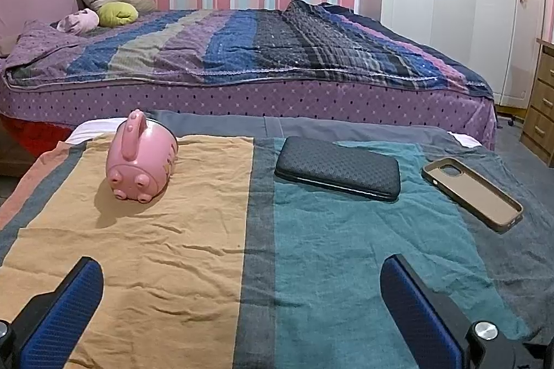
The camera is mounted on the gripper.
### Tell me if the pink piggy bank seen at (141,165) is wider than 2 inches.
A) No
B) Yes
B

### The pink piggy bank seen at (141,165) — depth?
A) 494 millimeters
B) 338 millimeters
B

